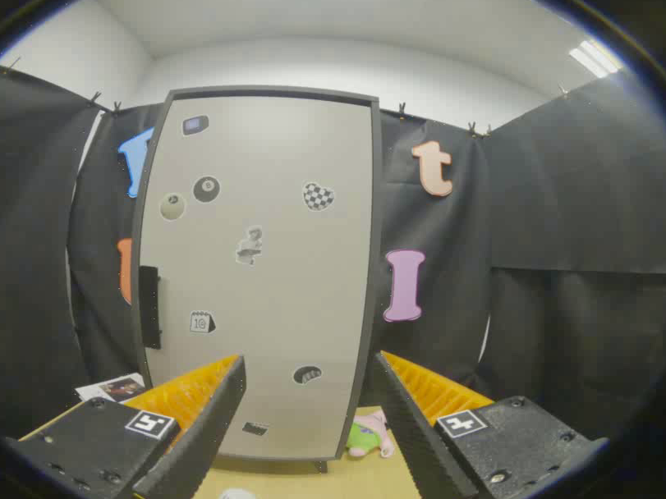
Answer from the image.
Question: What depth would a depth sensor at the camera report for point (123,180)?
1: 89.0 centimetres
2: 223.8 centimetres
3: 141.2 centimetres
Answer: 1: 89.0 centimetres

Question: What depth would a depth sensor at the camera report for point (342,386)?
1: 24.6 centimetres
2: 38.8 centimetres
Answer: 2: 38.8 centimetres

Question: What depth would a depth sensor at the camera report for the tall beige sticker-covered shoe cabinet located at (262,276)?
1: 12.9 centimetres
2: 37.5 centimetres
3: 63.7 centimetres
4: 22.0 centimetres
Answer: 2: 37.5 centimetres

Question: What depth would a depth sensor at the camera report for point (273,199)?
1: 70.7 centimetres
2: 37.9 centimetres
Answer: 2: 37.9 centimetres

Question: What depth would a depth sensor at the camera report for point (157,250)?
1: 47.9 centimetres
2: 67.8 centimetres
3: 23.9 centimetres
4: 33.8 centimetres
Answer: 4: 33.8 centimetres

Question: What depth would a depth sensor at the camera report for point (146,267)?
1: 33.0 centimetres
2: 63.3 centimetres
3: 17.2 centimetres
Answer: 1: 33.0 centimetres

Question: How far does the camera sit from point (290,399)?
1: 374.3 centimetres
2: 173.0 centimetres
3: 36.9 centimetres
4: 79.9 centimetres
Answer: 3: 36.9 centimetres

